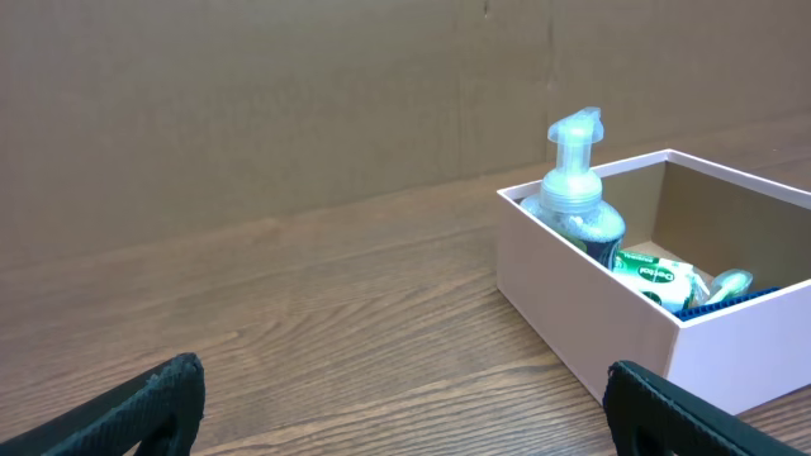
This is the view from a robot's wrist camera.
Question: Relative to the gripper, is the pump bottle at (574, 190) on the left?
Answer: no

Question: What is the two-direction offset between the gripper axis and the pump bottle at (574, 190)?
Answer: You'd move 117 millimetres to the right and 30 millimetres down.

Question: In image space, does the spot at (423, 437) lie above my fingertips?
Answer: No.

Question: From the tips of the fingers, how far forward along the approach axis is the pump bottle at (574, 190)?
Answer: I'd say 199 millimetres.

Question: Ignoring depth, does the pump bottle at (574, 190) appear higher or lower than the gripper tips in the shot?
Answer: In the shot, the pump bottle at (574, 190) appears higher than the gripper tips.

